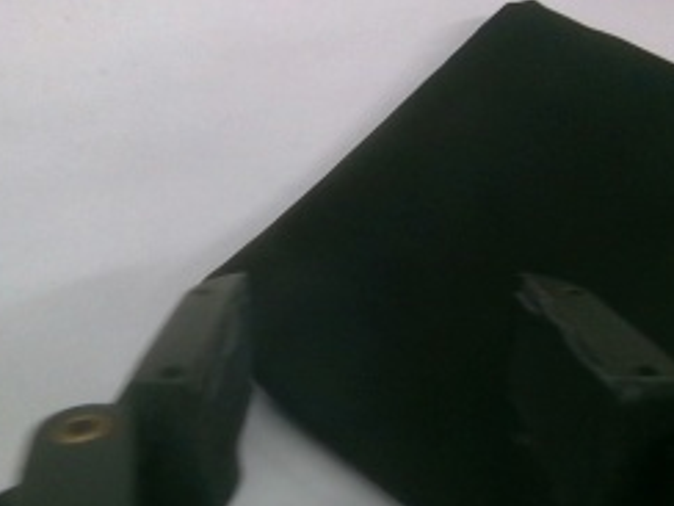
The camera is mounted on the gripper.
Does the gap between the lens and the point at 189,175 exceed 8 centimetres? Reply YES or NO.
YES.
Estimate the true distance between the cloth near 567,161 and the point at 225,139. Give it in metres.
Just about 0.099 metres.
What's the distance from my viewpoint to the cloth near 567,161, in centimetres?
It's about 17.8 centimetres away.
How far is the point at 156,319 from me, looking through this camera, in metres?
The point at 156,319 sits about 0.128 metres away.
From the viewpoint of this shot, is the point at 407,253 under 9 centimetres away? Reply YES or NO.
NO.
